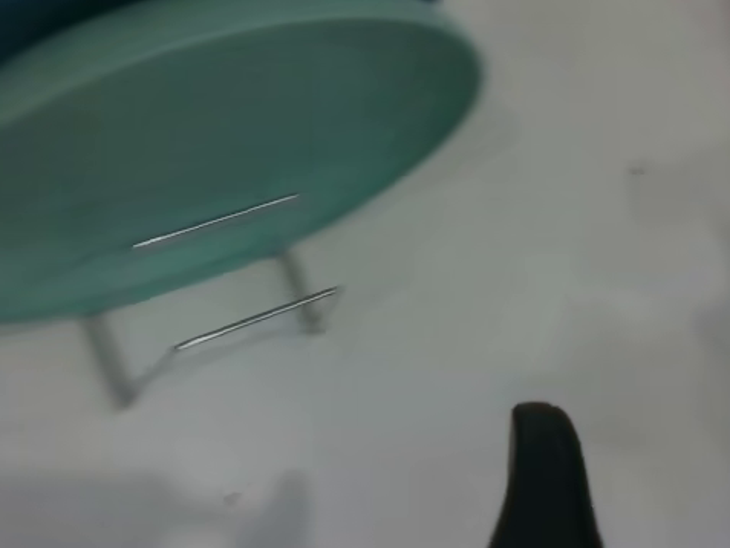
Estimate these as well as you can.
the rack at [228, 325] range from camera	41 cm.
